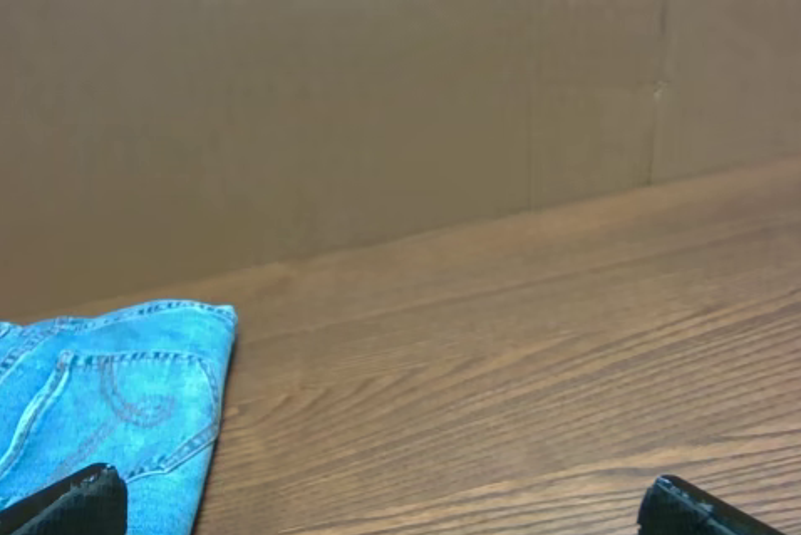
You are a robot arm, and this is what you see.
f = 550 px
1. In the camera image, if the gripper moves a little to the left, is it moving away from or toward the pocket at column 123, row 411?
toward
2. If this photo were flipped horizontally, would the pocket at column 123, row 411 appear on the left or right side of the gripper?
right
